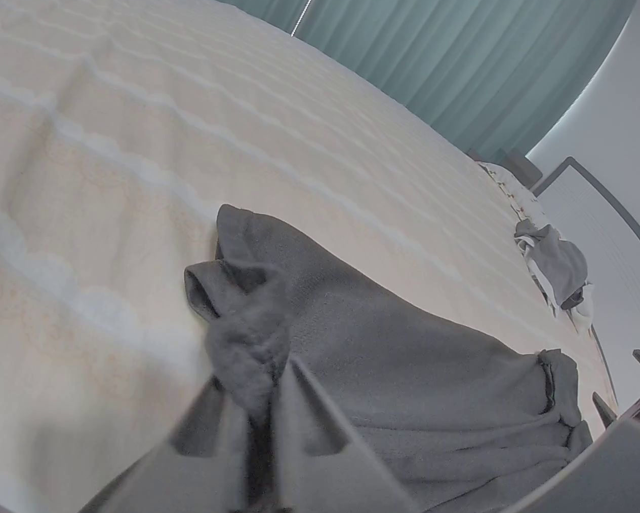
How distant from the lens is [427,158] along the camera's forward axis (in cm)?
55.7

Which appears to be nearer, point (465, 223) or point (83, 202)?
point (83, 202)

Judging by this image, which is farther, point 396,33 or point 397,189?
point 396,33

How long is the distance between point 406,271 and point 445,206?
23.6cm

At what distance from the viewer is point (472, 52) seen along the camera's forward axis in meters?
1.162

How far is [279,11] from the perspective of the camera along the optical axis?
1.041 m

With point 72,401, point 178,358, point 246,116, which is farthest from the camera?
point 246,116

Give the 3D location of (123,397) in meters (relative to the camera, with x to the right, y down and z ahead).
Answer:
(-0.061, 0.050, 0.067)

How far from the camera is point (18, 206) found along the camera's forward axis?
2.54 inches

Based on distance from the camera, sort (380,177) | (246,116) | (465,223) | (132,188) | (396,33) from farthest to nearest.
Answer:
(396,33)
(465,223)
(380,177)
(246,116)
(132,188)

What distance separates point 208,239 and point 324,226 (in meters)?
0.087

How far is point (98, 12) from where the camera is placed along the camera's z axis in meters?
0.187

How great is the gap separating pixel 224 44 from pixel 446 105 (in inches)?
60.57

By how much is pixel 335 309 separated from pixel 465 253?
0.263 meters

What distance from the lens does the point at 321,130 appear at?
0.958ft

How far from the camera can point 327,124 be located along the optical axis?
1.037 ft

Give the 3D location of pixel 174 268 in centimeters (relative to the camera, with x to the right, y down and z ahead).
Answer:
(-6.2, 0.7, 10.3)

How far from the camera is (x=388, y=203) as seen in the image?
0.272 m

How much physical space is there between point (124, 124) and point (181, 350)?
0.145m

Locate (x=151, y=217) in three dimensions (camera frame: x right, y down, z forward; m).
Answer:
(-0.080, -0.017, 0.107)

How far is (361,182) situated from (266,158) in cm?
11.1

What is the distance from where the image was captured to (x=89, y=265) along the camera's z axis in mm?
79

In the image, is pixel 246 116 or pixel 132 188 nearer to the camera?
pixel 132 188
